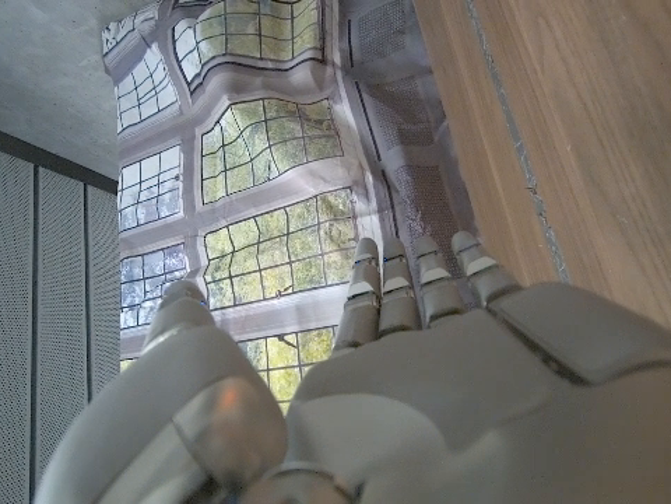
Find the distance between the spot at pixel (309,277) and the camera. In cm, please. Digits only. 56.9
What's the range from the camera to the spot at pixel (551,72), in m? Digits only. 0.233
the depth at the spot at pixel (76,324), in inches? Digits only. 53.0
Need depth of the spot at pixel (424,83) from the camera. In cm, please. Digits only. 65.0
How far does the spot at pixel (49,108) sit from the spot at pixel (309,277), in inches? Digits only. 51.2
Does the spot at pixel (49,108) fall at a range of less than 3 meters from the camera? Yes
